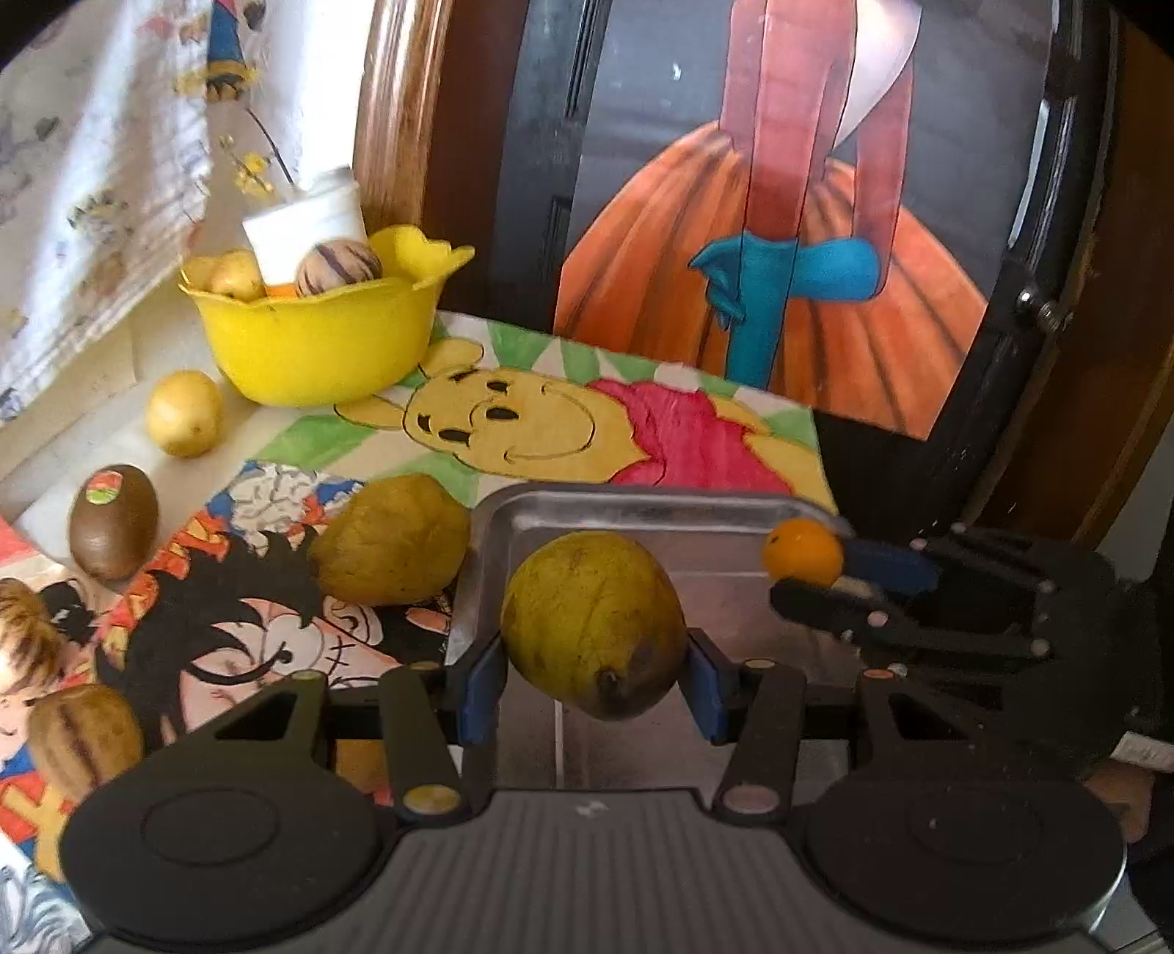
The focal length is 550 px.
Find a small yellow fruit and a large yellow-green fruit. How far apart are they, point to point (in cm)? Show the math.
Small yellow fruit: pixel (185, 409), depth ≈ 25.8 cm
Large yellow-green fruit: pixel (593, 621), depth ≈ 12.6 cm
Difference in the image plane ≈ 26.1 cm
Depth difference = 25.8 - 12.6 = 13.2 cm
Distance = sqrt(difference in the image plane^2 + depth difference^2) = sqrt(26.1^2 + 13.2^2) = 29.2 cm
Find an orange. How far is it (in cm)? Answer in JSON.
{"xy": [800, 548], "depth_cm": 21.0}
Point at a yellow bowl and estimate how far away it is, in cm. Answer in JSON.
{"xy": [336, 346], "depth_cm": 29.4}
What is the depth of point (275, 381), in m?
0.301
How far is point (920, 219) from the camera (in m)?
0.540
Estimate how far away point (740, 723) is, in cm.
10.2
